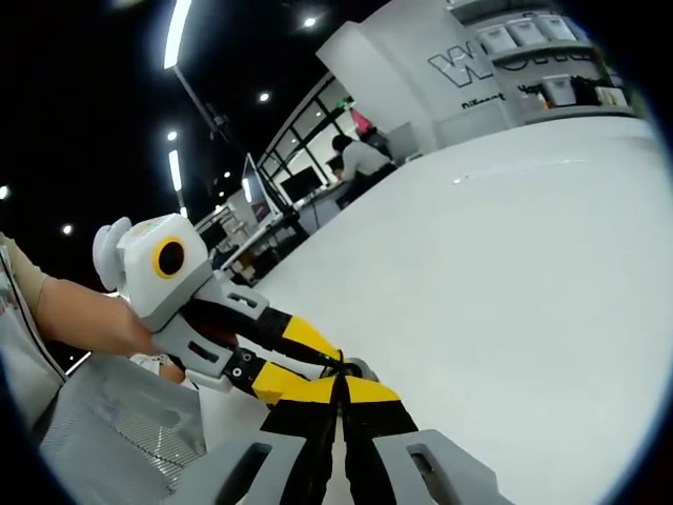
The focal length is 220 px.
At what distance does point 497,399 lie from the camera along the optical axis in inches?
3.16

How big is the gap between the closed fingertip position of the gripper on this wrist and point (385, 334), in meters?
0.064

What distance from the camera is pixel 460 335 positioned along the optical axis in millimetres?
133

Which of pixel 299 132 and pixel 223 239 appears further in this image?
pixel 299 132

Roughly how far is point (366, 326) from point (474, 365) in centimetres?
11.0

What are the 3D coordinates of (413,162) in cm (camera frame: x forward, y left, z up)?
(92.6, -35.0, 48.9)

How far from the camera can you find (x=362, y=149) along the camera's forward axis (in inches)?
73.27

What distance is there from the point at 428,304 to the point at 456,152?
0.737 metres

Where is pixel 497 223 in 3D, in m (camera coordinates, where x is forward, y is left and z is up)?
(0.205, -0.181, 0.049)

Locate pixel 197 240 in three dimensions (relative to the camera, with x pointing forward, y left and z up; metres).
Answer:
(0.136, 0.102, 0.019)

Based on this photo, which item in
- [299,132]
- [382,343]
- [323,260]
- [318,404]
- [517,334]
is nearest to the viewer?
[318,404]

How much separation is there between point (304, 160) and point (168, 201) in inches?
107.80

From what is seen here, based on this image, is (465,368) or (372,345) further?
(372,345)

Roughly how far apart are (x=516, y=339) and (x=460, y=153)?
0.727 m

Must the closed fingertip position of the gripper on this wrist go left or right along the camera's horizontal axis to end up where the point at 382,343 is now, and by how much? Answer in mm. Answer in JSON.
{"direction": "right", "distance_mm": 31}

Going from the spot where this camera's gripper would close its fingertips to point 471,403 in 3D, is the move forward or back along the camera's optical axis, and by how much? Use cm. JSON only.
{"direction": "back", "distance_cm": 3.6}

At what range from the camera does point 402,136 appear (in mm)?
1960

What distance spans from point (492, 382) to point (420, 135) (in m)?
2.353

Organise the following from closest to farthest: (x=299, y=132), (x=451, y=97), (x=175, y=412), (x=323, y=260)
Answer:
1. (x=175, y=412)
2. (x=323, y=260)
3. (x=451, y=97)
4. (x=299, y=132)

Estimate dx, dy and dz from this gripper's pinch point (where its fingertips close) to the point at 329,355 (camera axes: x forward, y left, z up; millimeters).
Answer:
(16, 11, 2)

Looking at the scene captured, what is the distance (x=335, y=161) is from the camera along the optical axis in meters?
3.219

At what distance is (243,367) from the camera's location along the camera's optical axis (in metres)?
0.118

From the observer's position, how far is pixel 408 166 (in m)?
0.880

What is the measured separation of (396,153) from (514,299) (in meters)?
2.375

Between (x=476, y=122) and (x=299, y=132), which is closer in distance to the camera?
(x=476, y=122)

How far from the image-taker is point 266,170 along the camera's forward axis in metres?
4.593

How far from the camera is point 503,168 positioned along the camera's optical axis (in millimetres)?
315
